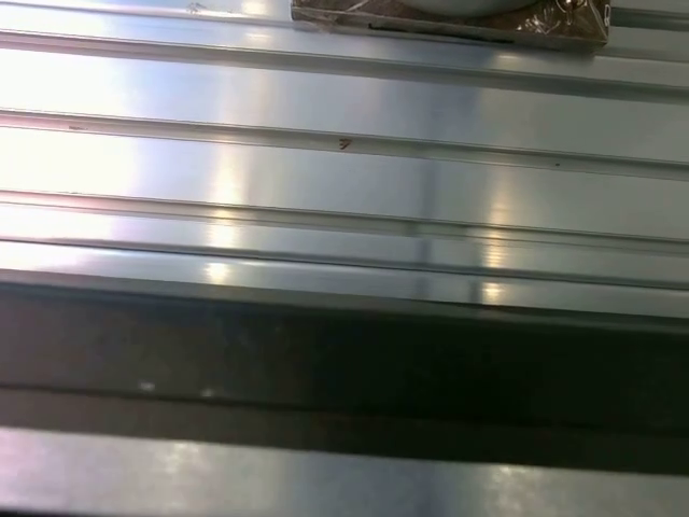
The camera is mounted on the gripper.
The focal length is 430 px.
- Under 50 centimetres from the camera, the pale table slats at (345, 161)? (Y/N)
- Y.
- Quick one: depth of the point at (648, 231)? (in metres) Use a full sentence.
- From the viewpoint of this photo, the point at (648, 231) is 0.223 metres away.
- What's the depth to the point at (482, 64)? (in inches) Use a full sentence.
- Measured from the camera, the point at (482, 64) is 8.7 inches away.
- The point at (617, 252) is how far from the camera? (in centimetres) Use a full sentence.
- The distance from the camera to the point at (617, 252) is 22.3 centimetres.
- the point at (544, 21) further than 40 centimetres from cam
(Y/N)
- N.
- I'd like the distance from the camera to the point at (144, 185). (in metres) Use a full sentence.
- The point at (144, 185) lies at roughly 0.218 metres from the camera.
